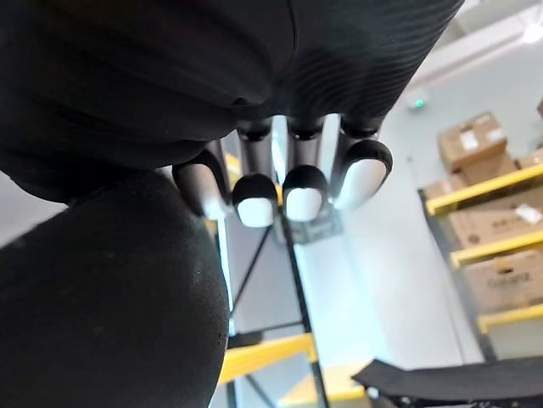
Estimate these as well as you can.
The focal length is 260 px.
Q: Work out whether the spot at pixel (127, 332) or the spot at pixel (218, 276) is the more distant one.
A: spot at pixel (218, 276)
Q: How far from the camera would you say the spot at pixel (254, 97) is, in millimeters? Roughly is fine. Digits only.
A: 63
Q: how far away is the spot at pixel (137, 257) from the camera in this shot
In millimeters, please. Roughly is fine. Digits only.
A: 77
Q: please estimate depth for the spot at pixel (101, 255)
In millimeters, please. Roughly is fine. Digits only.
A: 70
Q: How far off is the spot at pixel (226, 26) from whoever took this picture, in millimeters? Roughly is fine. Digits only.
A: 46
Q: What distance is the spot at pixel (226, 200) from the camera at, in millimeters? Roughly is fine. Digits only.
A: 108
